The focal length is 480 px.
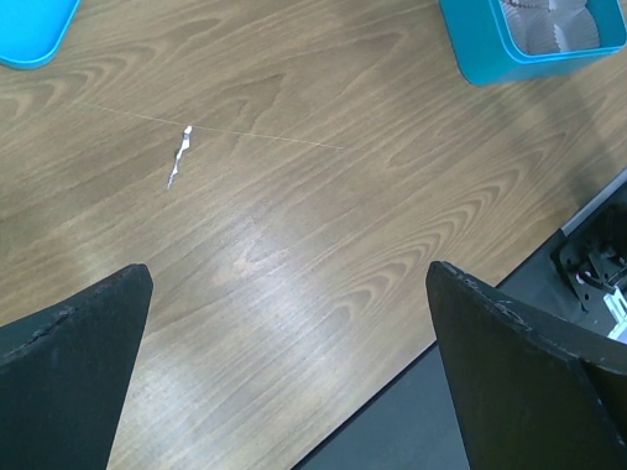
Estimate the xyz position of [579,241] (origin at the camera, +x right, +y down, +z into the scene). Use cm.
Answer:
(26.8, 0.7, 49.8)

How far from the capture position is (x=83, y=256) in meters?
0.298

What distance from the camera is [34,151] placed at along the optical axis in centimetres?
29.2

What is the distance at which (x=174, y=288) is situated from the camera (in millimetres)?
322

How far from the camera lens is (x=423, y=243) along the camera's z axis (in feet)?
1.386

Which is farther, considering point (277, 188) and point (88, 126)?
point (277, 188)

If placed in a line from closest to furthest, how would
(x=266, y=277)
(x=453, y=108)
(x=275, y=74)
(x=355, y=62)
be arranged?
(x=266, y=277) → (x=275, y=74) → (x=355, y=62) → (x=453, y=108)

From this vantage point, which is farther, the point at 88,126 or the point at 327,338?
the point at 327,338

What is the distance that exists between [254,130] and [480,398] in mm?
288

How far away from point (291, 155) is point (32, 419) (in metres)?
0.308

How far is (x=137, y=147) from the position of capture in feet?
1.053

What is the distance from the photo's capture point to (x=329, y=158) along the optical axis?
0.389 meters

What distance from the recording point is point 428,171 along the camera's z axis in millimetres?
435

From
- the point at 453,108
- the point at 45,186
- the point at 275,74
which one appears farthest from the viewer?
the point at 453,108

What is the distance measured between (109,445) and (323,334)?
0.848 ft

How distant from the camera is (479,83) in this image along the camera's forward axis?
47.1 cm

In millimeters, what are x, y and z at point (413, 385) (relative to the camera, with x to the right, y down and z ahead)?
(80, 121, 397)

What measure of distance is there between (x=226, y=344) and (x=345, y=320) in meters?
0.096

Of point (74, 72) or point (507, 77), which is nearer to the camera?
point (74, 72)

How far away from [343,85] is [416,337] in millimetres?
218

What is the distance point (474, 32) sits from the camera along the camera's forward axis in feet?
1.458

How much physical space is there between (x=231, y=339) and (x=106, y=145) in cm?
15.6

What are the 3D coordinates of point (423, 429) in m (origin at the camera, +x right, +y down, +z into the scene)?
(0.088, 0.156, 0.396)
